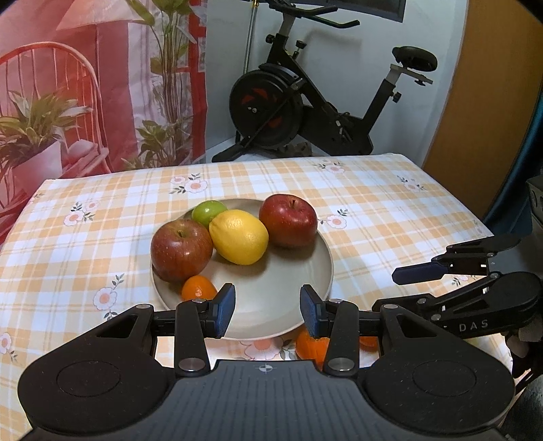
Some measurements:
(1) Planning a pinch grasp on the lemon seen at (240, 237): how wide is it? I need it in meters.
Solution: 0.063 meters
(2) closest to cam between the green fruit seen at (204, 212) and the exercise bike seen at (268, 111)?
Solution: the green fruit
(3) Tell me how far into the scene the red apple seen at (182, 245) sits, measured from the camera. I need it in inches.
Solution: 9.0 inches
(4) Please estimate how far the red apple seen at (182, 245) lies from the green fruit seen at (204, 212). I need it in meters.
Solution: 0.063 meters
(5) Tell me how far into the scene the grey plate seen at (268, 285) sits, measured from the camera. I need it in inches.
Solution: 10.5 inches
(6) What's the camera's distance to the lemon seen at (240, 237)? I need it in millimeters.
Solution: 251 millimeters
